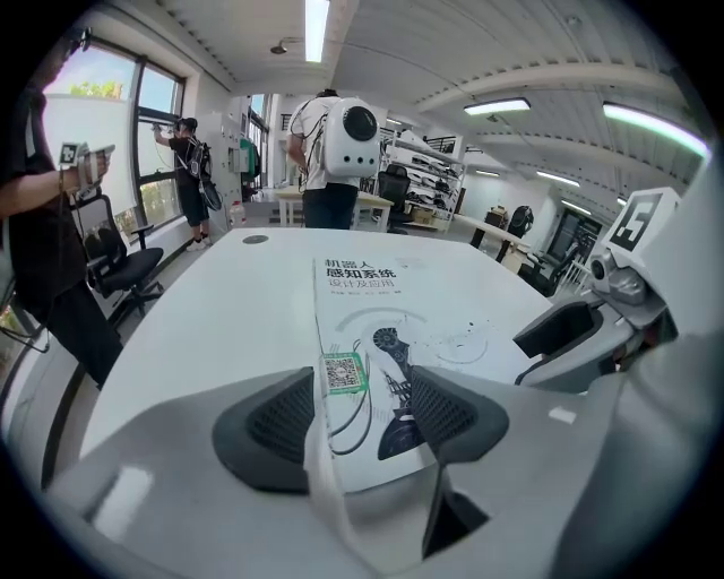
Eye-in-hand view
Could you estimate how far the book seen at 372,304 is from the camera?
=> 19.4cm
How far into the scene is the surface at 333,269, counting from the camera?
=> 23.8cm
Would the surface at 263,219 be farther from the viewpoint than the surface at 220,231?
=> yes
